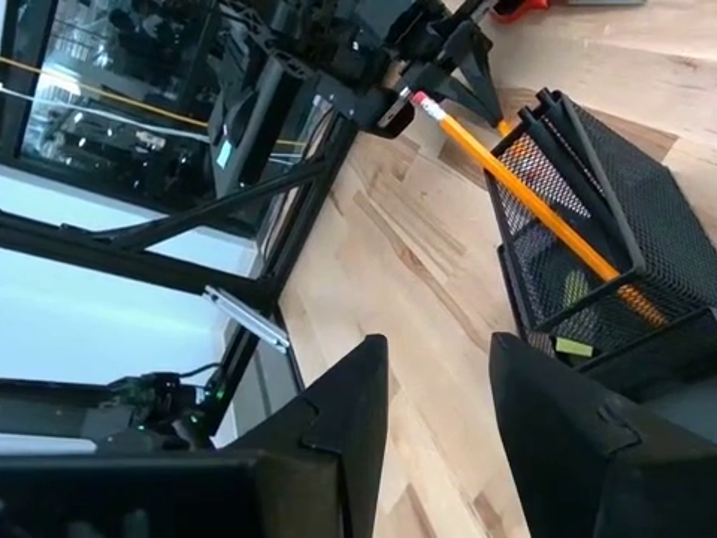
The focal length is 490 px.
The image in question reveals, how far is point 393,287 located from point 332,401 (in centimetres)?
42.0

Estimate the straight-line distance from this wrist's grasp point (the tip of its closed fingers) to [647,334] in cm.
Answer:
14.5

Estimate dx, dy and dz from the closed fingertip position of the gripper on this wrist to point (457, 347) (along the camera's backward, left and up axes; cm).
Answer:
(-27.5, -6.0, -4.4)

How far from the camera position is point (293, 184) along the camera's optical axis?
700 millimetres

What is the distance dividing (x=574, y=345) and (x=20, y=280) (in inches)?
136.43

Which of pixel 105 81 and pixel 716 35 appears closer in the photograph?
pixel 716 35

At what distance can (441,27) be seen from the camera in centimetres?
40.5

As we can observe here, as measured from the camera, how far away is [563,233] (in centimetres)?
23.3

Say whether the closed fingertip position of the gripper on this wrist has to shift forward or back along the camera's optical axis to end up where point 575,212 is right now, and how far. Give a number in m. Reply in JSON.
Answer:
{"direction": "forward", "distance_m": 0.126}

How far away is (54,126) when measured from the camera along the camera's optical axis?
10.802 feet

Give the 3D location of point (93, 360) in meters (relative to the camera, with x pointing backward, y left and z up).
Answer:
(-3.172, 1.653, -0.577)

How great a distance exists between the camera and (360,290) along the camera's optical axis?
1.801 feet

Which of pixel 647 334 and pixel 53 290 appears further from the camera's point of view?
pixel 53 290

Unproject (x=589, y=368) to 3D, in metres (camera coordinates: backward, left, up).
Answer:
(-0.218, -0.108, -0.047)

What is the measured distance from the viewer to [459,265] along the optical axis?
1.339 ft

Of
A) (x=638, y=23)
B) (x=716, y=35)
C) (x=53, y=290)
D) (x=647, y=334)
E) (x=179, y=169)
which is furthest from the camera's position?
(x=179, y=169)

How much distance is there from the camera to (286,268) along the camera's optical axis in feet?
2.48

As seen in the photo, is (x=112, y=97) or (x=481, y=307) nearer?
(x=481, y=307)

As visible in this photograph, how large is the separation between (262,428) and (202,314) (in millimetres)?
3692

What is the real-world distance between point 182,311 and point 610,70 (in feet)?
11.52

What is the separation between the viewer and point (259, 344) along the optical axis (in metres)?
0.80

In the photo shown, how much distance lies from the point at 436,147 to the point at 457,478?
0.31m

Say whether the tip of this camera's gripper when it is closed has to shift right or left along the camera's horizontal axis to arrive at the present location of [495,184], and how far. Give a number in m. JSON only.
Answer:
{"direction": "right", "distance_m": 0.051}

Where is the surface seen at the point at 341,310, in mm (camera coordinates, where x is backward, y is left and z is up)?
(-576, 19, -48)

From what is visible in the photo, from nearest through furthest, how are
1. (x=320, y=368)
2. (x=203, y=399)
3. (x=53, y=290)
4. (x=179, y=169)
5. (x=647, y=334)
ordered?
(x=647, y=334), (x=320, y=368), (x=203, y=399), (x=53, y=290), (x=179, y=169)

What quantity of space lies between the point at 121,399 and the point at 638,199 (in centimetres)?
79.1

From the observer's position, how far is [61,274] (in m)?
3.14
